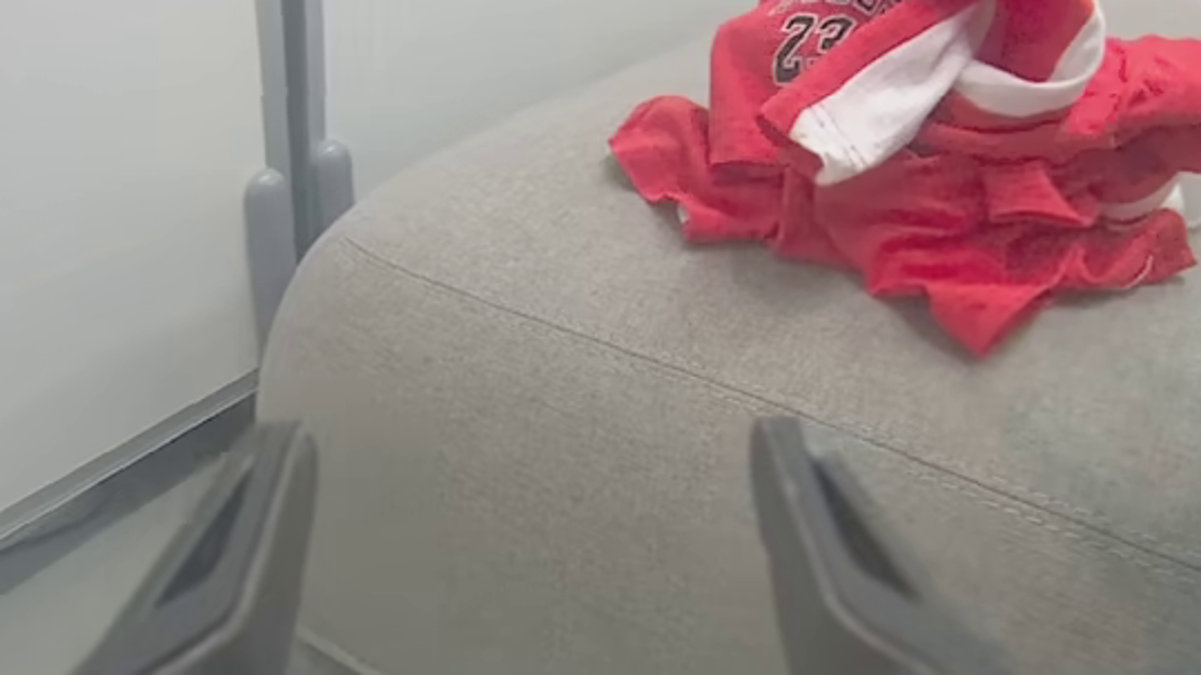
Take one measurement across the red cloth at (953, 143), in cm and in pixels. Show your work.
True size ≈ 19.2 cm
Endpoints: (758, 8), (1150, 279)
Size in pixels = √((1150 - 758)² + (279 - 8)²) = 477 px
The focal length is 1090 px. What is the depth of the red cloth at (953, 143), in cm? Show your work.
Distance from the camera = focal length × true size / size in pixels = 1090 × 19.2 / 477 = 43.9 cm
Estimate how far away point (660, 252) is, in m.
0.464
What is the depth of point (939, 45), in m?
0.398
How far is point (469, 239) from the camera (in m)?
0.492
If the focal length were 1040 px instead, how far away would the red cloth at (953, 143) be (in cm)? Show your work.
Distance from the camera = focal length × true size / size in pixels = 1040 × 19.2 / 477 = 41.9 cm
